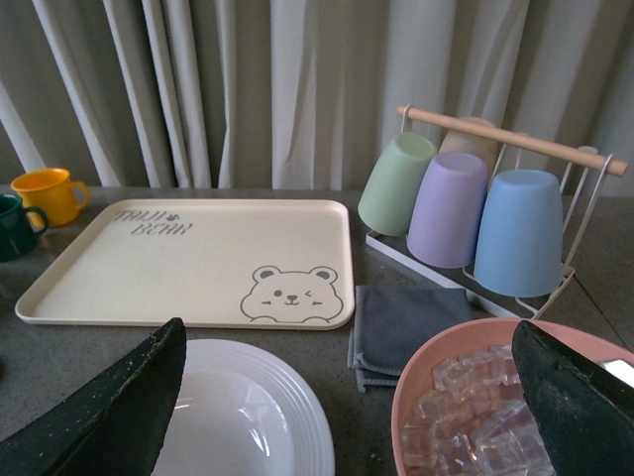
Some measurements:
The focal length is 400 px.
[request] How much left-right adjustment before the fingers are lined up with the cup rack at <502, 306>? No need to be exact. Use a full sentence.
[reply] Centering the tool tip on the cup rack at <502, 306> calls for a sideways translation of 8 inches to the right.
[request] What's the approach-axis offset to the cup rack at <502, 306> from the fingertips? No need to be exact. Use a full sentence.
[reply] Along the gripper's pointing direction, the cup rack at <502, 306> lies ahead of the fingertips by 10 inches.
